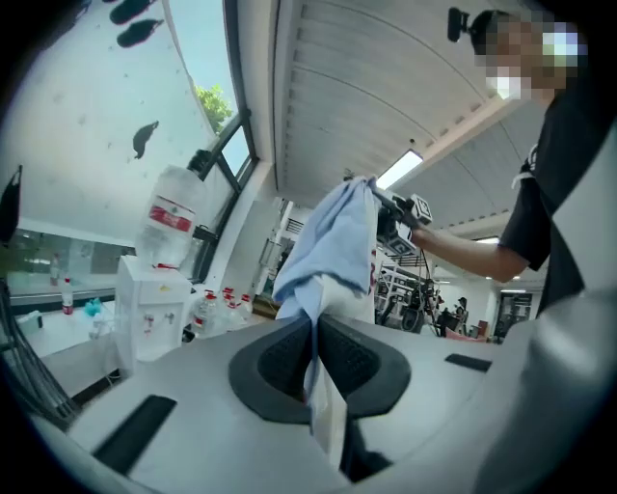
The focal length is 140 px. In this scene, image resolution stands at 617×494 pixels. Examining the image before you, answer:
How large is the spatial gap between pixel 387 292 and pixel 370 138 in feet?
11.03

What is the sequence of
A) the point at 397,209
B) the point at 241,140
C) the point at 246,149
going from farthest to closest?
the point at 246,149, the point at 241,140, the point at 397,209

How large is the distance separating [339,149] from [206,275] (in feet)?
8.99

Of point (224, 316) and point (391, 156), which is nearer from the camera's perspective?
point (224, 316)

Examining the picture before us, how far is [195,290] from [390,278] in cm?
404.6

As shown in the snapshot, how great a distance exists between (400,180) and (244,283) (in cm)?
263.7

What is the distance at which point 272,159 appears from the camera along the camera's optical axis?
2.21 m

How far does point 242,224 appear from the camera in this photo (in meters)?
2.08

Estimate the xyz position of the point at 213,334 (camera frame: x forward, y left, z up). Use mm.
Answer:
(1218, 1041, -934)

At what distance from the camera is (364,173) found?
2.23m

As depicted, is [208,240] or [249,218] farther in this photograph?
[249,218]

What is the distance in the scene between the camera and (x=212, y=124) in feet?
3.30

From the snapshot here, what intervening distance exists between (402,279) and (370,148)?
3.33 m

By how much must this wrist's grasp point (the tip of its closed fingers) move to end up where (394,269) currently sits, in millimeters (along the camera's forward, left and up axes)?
(3442, -2185, -585)

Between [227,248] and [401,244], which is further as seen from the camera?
[227,248]

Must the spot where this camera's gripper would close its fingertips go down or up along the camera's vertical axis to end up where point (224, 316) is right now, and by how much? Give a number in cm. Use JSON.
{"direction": "down", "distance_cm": 69.4}

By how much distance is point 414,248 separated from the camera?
310mm

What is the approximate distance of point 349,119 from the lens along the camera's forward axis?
140.6cm

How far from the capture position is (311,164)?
2481 mm

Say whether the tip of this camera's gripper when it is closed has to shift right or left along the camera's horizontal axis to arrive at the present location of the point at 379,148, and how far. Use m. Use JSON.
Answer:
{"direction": "right", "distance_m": 0.900}

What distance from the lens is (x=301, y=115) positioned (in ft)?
5.04

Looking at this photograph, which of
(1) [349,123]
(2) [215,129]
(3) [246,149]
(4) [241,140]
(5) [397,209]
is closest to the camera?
(5) [397,209]

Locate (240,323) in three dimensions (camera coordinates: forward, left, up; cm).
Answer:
(135.2, 76.7, -83.3)

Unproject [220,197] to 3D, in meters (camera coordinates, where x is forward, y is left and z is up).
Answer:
(1.706, 1.233, 0.650)

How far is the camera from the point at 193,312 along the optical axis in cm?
118.9

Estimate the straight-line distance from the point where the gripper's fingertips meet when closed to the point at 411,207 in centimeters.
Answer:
34.6

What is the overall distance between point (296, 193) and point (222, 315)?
3129 mm
